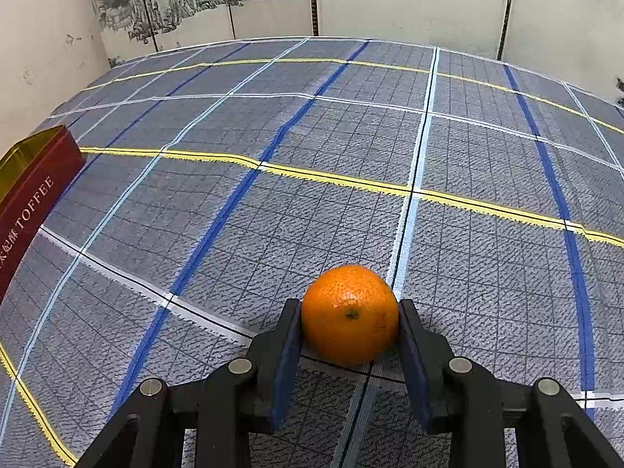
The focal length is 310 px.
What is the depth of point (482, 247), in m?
0.152
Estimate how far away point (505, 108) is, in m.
0.261
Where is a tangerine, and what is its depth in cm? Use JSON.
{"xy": [348, 310], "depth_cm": 10.1}
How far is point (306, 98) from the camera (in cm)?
26.8
